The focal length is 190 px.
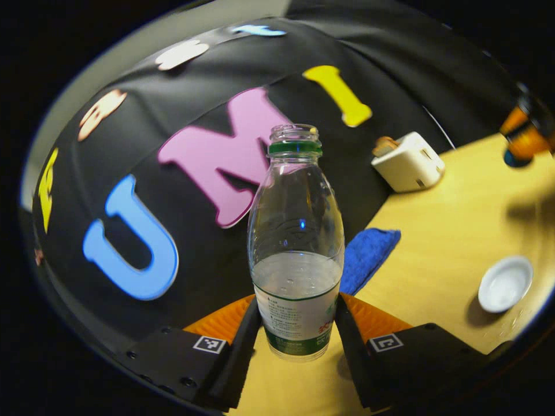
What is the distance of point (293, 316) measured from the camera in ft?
0.314

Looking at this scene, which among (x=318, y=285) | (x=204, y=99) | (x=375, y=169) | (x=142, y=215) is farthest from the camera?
(x=375, y=169)

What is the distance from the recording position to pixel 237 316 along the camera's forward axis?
0.102 m

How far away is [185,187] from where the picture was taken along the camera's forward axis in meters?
0.423

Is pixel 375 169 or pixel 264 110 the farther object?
pixel 375 169

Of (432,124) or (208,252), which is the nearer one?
(208,252)

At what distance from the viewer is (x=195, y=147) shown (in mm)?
428

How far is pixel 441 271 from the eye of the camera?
216 mm

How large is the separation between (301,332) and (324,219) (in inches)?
3.53

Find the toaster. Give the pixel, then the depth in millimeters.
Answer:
(409,162), 410 millimeters

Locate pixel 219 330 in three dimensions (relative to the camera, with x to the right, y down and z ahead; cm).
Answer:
(-3.7, 7.9, 8.2)

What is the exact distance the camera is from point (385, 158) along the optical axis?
487 millimetres

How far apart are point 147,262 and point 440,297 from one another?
64.1 centimetres

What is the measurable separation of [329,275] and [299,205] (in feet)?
0.155

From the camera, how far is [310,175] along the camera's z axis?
96 millimetres

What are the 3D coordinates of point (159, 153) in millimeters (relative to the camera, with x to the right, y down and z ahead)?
(-324, -164, 411)

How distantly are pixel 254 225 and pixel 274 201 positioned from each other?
20mm

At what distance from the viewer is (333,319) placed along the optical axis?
11.4 cm
